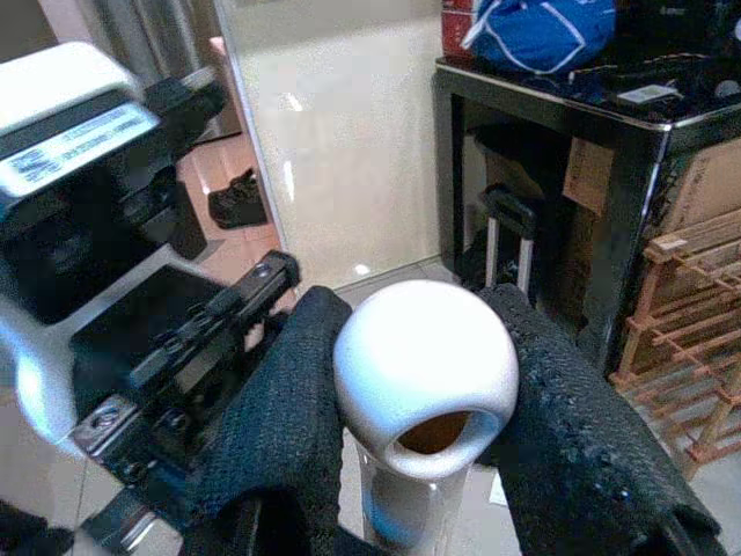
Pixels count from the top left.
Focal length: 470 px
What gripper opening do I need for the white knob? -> 3.1 cm
